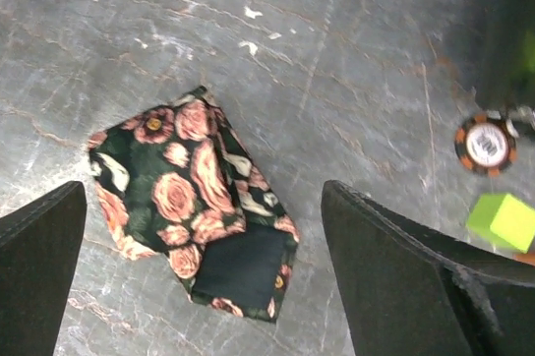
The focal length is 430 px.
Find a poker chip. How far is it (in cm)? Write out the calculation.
Position in the image: (486, 142)
Opposite edges: (471, 117), (499, 173)
Apparent span = sqrt((499 - 471)^2 + (173 - 117)^2) = 63 px
Real span ≈ 4.0 cm
Depth = focal length * real span / apparent span = 430 * 4.0 / 63 = 27.3 cm
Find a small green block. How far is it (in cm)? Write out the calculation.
Position in the image: (503, 220)
Opposite edges: (491, 243), (518, 199)
Apparent span = sqrt((518 - 491)^2 + (243 - 199)^2) = 52 px
Real span ≈ 3.1 cm
Depth = focal length * real span / apparent span = 430 * 3.1 / 52 = 25.6 cm
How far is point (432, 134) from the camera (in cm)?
27.9
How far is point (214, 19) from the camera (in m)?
0.29
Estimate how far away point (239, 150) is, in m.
0.27
